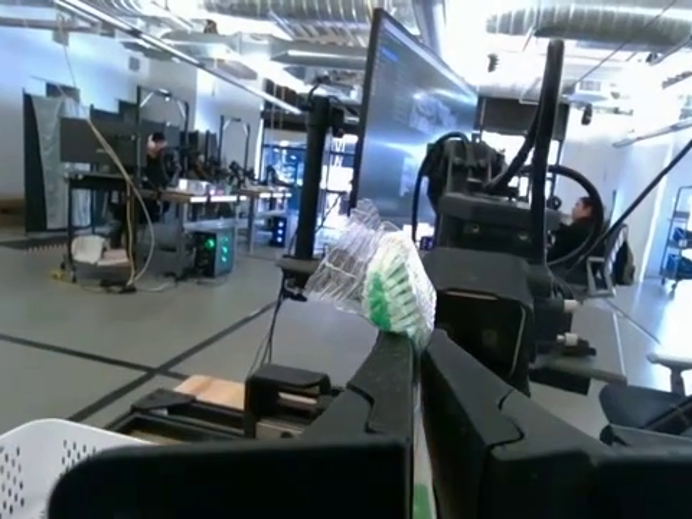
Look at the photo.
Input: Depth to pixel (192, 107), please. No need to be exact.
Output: About 5.6 meters.
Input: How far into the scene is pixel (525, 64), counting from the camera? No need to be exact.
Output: Approximately 4.7 meters.
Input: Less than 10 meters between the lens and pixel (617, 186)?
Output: Yep
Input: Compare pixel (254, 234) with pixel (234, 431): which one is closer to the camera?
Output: Should be pixel (234, 431).
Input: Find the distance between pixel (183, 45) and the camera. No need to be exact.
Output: 5.4 meters or so.
